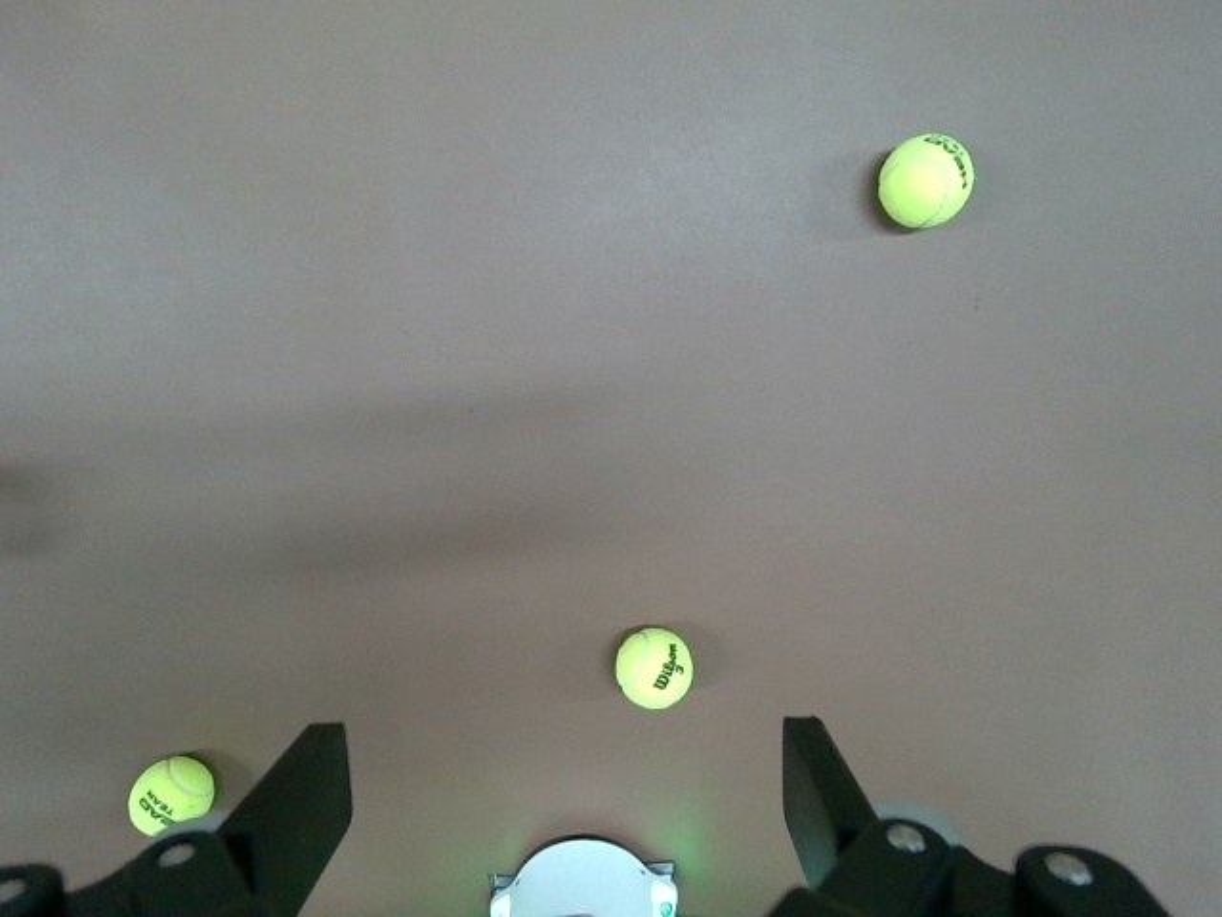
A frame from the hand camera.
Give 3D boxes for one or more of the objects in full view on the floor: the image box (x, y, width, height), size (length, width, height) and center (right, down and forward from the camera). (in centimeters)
- yellow tennis ball: [878, 134, 98, 95]; [6.4, 6.2, 4.9]; [23.2, -20.8, 55.6] cm
- yellow tennis ball: [615, 627, 78, 82]; [6.3, 5.7, 5.6]; [3.7, 17.8, 65.6] cm

